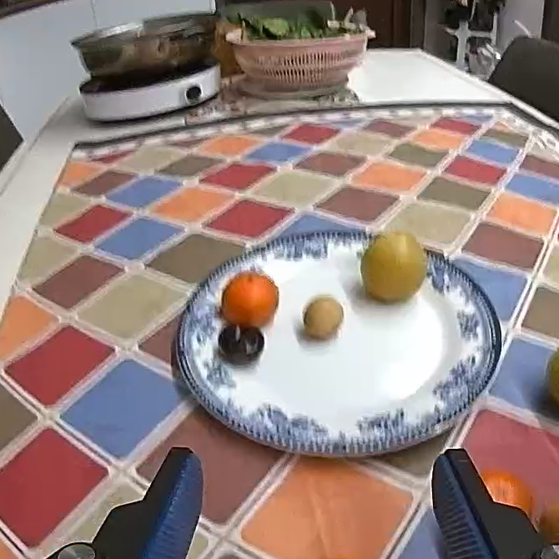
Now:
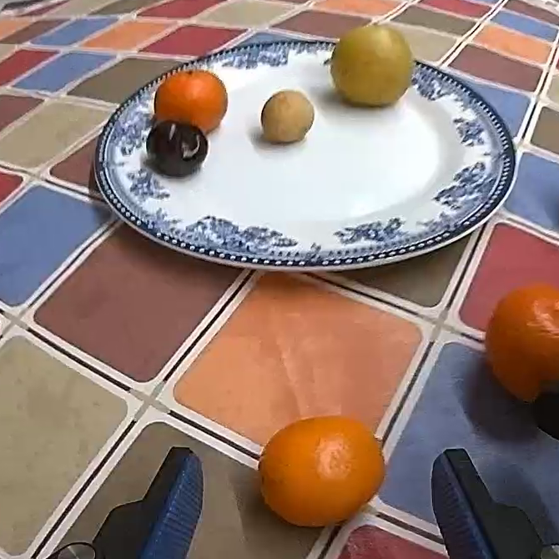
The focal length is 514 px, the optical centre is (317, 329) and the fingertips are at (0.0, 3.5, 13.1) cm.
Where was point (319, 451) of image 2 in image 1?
out of view
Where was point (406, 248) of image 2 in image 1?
[406, 438]
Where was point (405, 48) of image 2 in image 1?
[419, 251]
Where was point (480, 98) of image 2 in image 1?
[481, 291]
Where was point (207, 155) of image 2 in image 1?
[263, 349]
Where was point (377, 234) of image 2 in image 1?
[386, 424]
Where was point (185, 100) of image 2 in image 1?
[246, 304]
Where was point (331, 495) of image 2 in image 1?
out of view
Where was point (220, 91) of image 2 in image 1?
[273, 292]
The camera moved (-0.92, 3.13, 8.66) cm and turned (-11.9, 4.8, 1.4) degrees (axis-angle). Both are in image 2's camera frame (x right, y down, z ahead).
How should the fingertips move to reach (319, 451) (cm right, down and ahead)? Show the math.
In image 1: out of view, so can't triangulate
Estimated depth ≈ 13.1 cm
Right of the camera = (x - centre x) · depth / focal length = (319 - 317) · 13.1 / 514 = 0.1 cm
Down from the camera = (y - centre y) · depth / focal length = (451 - 329) · 13.1 / 514 = 3.1 cm
Offset = (right, down, depth) - fingertips = (0.1, 3.1, 13.1) - (0.0, 3.5, 13.1) = (0.1, -0.4, 0.0) cm
Would closing now pinch that exact spot? yes
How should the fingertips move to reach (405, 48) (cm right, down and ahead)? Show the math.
In image 1: (419, 251)
Lens distortion: too large to triangulate
Estimated depth ≈ 26.2 cm
Right of the camera ≈ 5.0 cm
Down from the camera ≈ -16.2 cm
Offset = (right, down, depth) - fingertips = (5.0, -16.2, 26.2) - (0.0, 3.5, 13.1) = (5.0, -19.7, 13.1) cm
Would closing now pinch that exact spot? no
